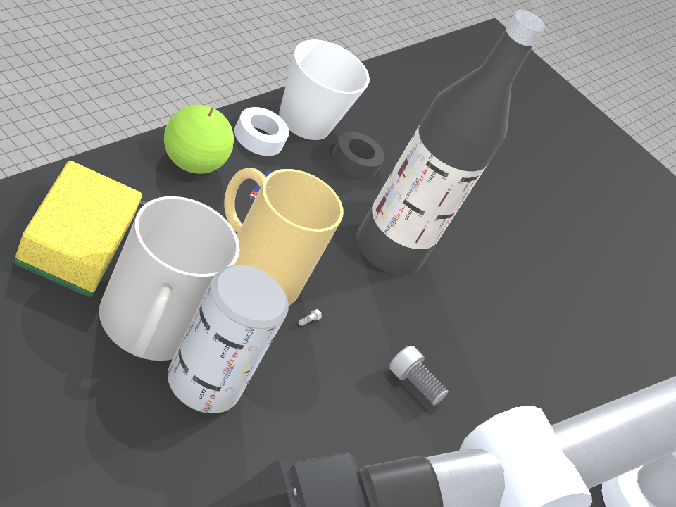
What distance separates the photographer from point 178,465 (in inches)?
39.93

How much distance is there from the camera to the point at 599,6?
3535 millimetres

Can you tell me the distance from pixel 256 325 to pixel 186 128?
308 millimetres

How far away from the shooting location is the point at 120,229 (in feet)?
3.66

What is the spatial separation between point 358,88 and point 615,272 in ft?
1.19

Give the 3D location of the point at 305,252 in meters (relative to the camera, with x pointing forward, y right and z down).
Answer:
(1.130, -0.029, -0.001)

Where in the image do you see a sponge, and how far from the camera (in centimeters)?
(77, 229), 109.5 centimeters

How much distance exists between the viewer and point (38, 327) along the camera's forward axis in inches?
41.50

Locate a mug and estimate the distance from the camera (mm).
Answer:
(160,287), 1009 mm

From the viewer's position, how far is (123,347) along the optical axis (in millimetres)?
1073

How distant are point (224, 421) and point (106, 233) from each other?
0.20 meters

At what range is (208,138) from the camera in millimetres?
1224

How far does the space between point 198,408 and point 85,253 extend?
0.542ft

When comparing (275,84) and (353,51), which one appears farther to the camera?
(353,51)

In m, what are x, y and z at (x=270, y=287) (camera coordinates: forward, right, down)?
(1.017, -0.054, 0.028)

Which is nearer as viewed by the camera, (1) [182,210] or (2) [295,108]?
(1) [182,210]

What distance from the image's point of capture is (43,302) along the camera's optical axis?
1.07 metres

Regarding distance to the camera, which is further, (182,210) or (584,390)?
(584,390)

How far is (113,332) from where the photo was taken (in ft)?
3.52
